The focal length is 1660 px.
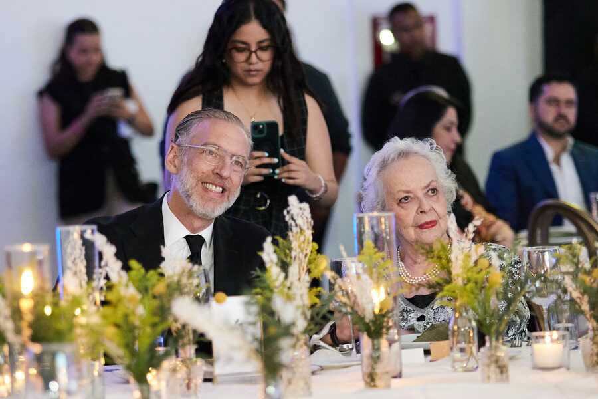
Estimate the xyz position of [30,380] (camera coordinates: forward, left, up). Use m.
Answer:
(2.81, 0.45, -0.31)

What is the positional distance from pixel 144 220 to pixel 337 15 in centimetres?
602

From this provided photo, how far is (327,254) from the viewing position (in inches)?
417

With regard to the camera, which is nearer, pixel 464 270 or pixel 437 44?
pixel 464 270

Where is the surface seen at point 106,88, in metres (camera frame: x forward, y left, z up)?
(8.87, 1.03, 0.60)

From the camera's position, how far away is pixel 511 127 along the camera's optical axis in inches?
467

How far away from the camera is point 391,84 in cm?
1053

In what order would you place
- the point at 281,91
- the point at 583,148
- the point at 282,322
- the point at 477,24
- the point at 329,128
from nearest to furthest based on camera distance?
the point at 282,322 → the point at 281,91 → the point at 329,128 → the point at 583,148 → the point at 477,24

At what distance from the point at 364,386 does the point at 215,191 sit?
160 cm

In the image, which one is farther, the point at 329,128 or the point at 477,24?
the point at 477,24

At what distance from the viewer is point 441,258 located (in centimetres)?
376

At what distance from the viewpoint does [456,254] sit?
364 centimetres

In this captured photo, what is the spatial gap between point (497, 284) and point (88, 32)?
223 inches

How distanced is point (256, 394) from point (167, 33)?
6427 mm

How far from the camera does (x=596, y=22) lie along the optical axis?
11314 mm

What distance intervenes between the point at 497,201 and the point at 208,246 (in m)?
4.63

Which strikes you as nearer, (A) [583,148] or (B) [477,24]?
(A) [583,148]

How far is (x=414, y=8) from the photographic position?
10.7m

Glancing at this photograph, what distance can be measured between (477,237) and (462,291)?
3.39 metres

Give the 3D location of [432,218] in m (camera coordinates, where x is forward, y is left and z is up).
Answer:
(5.02, -0.40, -0.06)

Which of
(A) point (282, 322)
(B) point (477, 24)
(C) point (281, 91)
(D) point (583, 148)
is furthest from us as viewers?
(B) point (477, 24)

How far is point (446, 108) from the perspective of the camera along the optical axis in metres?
8.12

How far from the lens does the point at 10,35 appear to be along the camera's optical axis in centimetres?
894
